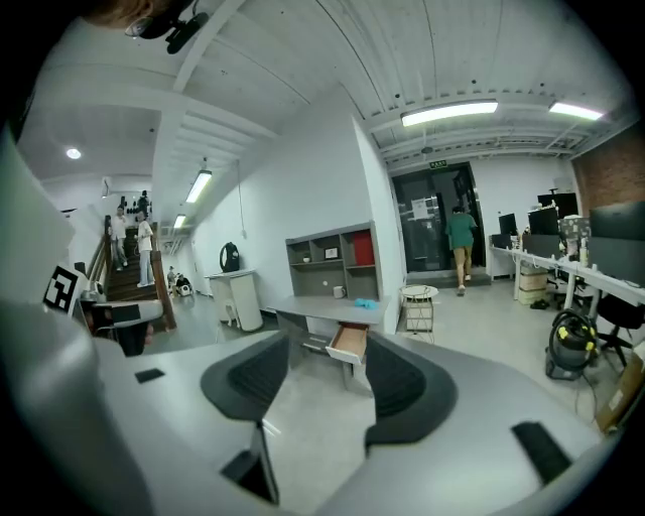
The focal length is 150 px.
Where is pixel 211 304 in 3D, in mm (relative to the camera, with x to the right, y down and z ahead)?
(-2846, 1160, 3121)

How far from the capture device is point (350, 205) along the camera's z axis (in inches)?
50.03

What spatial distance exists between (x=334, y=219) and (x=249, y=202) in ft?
4.945

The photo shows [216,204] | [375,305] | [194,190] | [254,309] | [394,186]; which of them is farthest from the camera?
[394,186]

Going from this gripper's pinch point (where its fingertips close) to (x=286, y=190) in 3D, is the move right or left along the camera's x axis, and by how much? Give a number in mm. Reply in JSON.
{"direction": "left", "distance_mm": 457}

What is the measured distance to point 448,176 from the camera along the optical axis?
2716 millimetres

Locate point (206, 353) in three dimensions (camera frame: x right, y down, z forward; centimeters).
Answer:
(-6.5, 5.2, 6.1)

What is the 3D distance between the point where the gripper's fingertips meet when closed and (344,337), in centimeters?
97.1

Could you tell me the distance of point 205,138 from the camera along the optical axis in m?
1.467

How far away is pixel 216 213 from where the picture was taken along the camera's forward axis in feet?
9.336

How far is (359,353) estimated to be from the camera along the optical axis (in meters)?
0.799

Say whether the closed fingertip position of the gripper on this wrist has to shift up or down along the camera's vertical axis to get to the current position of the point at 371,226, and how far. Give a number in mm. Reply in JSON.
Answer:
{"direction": "up", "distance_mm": 287}

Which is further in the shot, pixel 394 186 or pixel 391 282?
pixel 394 186

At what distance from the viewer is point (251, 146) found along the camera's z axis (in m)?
1.968

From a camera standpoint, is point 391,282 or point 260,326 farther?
point 260,326

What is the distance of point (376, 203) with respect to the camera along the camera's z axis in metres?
1.332

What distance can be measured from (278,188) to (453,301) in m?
3.190

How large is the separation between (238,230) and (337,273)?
6.344ft

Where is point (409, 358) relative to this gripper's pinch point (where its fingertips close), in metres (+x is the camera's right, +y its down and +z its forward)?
(0.051, 0.000, -0.041)

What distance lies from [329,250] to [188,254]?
20.001ft

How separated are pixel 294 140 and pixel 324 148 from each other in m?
0.482

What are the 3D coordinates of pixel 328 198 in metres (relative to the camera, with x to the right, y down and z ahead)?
(0.011, -0.563, 1.375)

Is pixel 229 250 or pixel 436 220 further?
pixel 436 220

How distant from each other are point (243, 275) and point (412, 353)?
2021mm

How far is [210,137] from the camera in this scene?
1.490 m

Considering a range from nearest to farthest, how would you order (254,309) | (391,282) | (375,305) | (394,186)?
(375,305), (391,282), (254,309), (394,186)

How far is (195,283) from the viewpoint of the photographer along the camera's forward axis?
15.560ft
